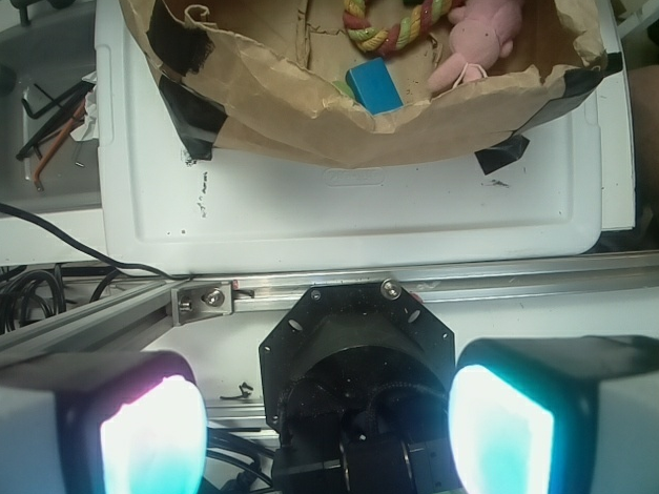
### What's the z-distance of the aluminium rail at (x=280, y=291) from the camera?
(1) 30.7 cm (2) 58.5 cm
1

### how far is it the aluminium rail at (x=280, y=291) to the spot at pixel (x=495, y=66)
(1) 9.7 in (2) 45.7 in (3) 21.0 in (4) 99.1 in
1

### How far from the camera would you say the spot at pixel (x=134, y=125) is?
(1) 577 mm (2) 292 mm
2

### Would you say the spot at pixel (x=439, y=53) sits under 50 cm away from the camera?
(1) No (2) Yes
2

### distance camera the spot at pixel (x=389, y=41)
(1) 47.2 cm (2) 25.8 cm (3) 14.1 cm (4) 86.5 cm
2

